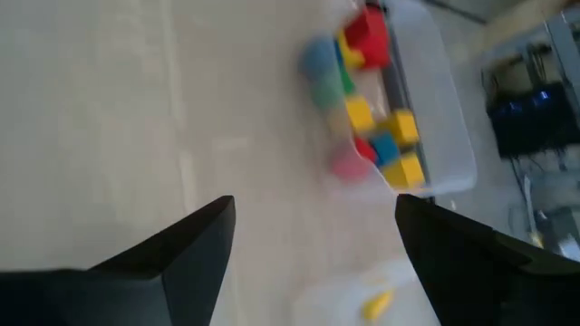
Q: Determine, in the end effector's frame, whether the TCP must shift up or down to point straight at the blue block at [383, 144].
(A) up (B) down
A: B
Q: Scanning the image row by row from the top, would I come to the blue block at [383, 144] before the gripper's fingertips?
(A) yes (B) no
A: A
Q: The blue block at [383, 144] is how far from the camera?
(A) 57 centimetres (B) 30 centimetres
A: B
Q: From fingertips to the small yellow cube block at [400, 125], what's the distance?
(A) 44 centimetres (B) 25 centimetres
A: B
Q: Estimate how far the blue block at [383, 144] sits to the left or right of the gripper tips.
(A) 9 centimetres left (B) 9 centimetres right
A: B
